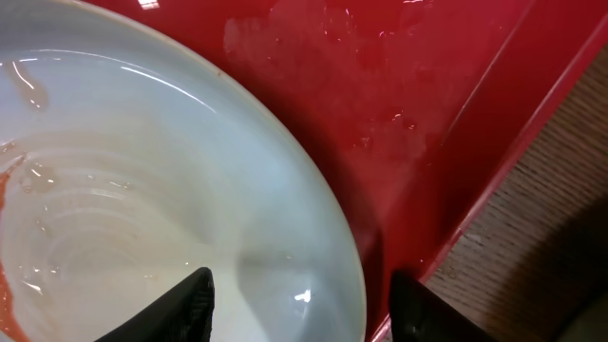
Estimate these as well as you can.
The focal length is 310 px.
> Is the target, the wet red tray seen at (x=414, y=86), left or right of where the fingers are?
right
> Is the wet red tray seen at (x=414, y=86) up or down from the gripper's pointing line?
up
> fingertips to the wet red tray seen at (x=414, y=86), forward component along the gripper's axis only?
23 mm
